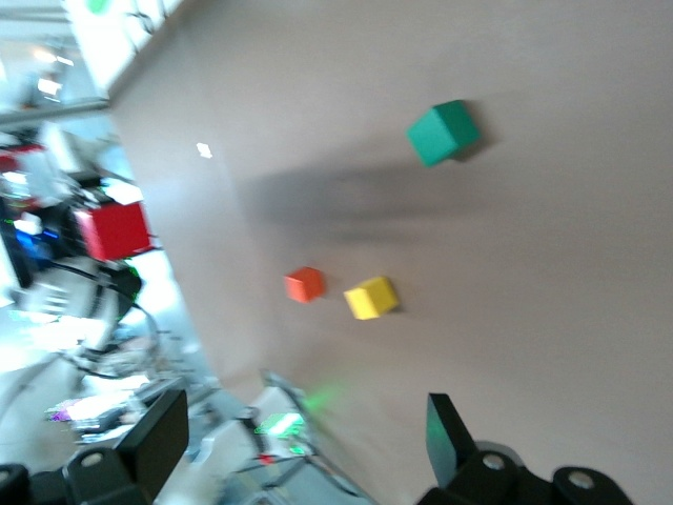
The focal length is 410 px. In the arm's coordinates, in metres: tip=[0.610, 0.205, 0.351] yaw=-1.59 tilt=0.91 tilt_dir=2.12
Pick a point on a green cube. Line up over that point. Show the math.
Green cube: at (447, 128)
Going straight down, the gripper lands at: (606, 179)
Offset right in the picture ≈ -0.144 m
Offset up in the picture ≈ 0.026 m
Picture right, in the arm's axes = (cos(yaw), sin(yaw)) = (cos(-1.59), sin(-1.59)) = (-0.019, -1.000)
Picture up, in the arm's axes = (-sin(yaw), cos(yaw)) = (1.000, -0.019)
Move = offset right · picture right + offset up · picture up = -0.144 · (-0.019, -1.000) + 0.026 · (1.000, -0.019) = (0.029, 0.144) m
Target = tip + move = (0.610, 0.205) + (0.029, 0.144) = (0.639, 0.349) m
Length of the move = √(0.029² + 0.144²) = 0.147 m
Already lined up (within 0.02 m)? 0.147 ≥ 0.02, so no
